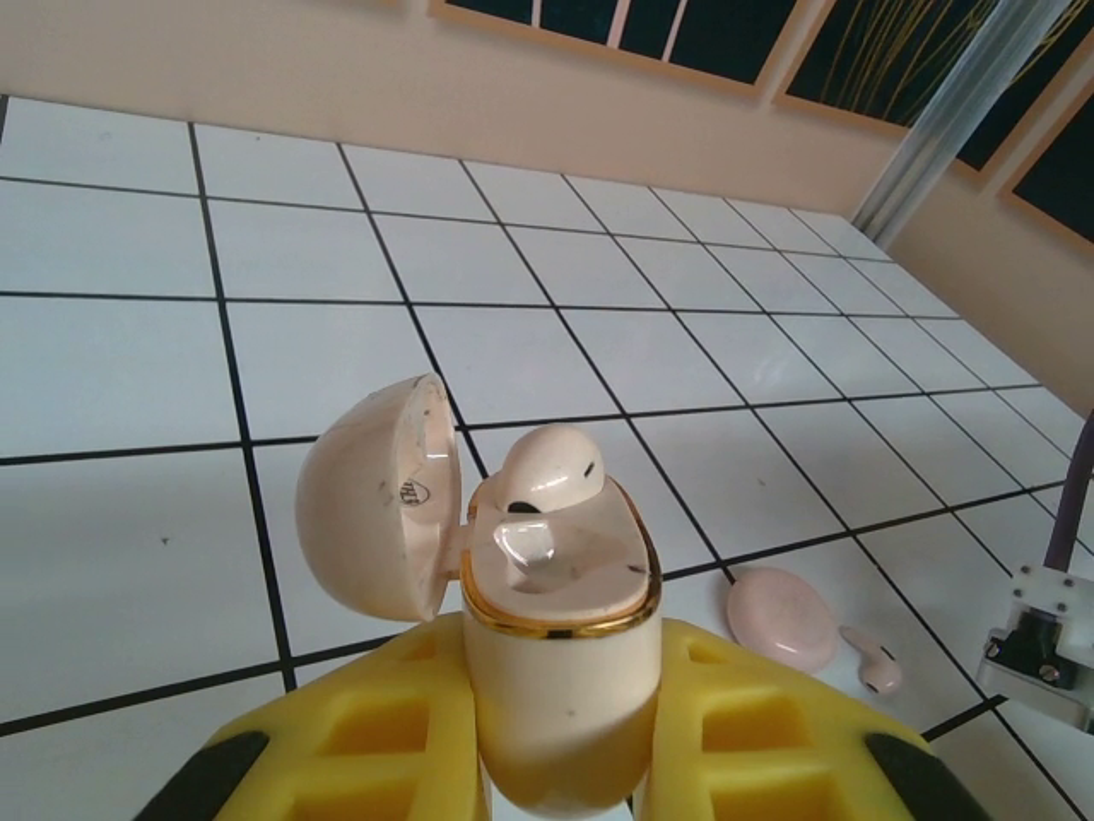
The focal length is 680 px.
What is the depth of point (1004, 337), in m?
0.715
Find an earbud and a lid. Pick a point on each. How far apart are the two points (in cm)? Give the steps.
Earbud: pixel (879, 671), depth: about 30.0 cm
Lid: pixel (378, 488), depth: about 6.5 cm
Offset across the image: about 19.8 cm
Depth offset = 30.0 - 6.5 = 23.5 cm
Distance = sqrt(offset across the image^2 + depth offset^2) = sqrt(19.8^2 + 23.5^2) = 30.7 cm
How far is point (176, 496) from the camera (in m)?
0.255
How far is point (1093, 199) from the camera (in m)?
0.648
